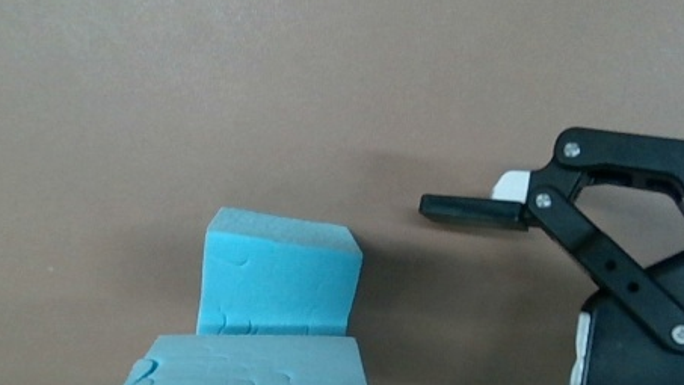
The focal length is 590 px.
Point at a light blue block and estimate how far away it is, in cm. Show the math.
Pixel: (278, 275)
Edge pixels: (202, 269), (357, 283)
Apparent size = sqrt((357 - 202)^2 + (283 - 269)^2) = 156 px
Actual size: about 5.8 cm
Depth = focal length * actual size / apparent size = 590 * 5.8 / 156 = 21.9 cm
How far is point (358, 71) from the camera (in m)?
0.259
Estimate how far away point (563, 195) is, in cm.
18.9
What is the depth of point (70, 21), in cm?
25.1
